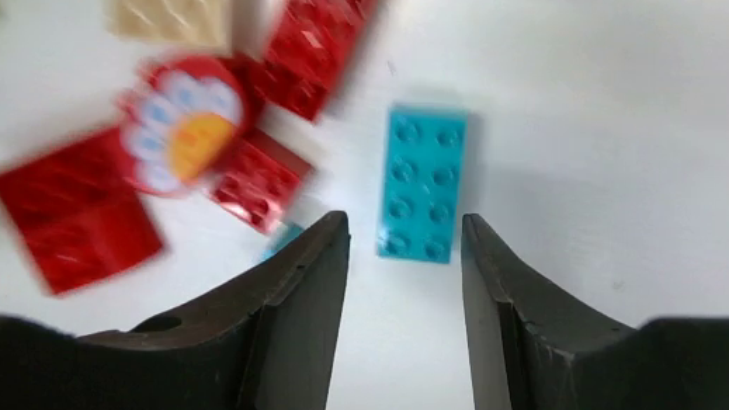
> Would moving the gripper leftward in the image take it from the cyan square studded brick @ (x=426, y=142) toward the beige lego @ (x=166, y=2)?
yes
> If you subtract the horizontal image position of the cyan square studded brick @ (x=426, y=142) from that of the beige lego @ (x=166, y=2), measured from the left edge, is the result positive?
no
